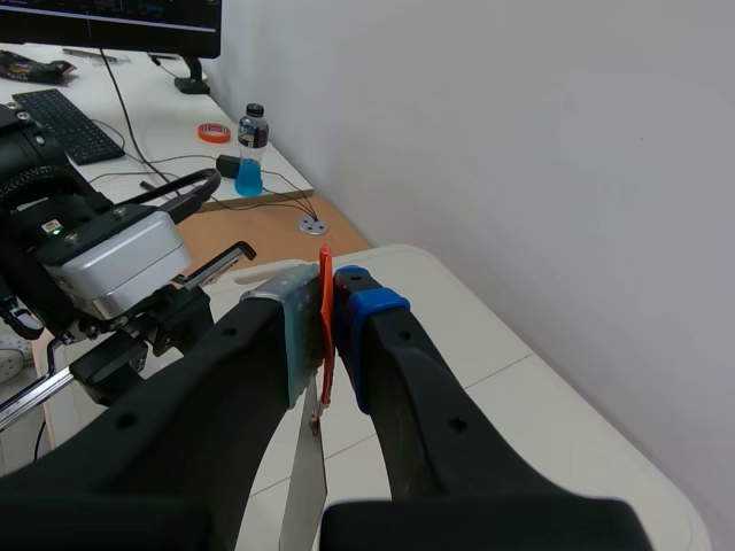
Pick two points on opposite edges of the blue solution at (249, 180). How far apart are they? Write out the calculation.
Real span ≈ 9.4 cm
Opposite edges: (249, 158), (249, 196)
Apparent span = 196 − 158 = 38 px
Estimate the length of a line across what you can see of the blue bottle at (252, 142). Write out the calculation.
Real span ≈ 22.5 cm
Opposite edges: (250, 196), (254, 104)
Apparent span = √((254 − 250)² + (196 − 104)²) = 92 px
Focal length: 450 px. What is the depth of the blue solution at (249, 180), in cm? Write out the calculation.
Distance = focal length × real span ÷ apparent span = 450 × 9.4 ÷ 38 = 111.3 cm
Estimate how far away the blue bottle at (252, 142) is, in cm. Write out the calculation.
Distance = focal length × real span ÷ apparent span = 450 × 22.5 ÷ 92 = 110.1 cm
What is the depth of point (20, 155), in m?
0.23
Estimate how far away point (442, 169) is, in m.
0.85
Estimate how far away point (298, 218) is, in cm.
110.6
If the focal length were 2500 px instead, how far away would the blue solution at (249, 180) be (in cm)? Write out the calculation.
Distance = focal length × real span ÷ apparent span = 2500 × 9.4 ÷ 38 = 618.4 cm
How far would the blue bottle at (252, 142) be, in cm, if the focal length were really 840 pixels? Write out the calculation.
Distance = focal length × real span ÷ apparent span = 840 × 22.5 ÷ 92 = 205.4 cm
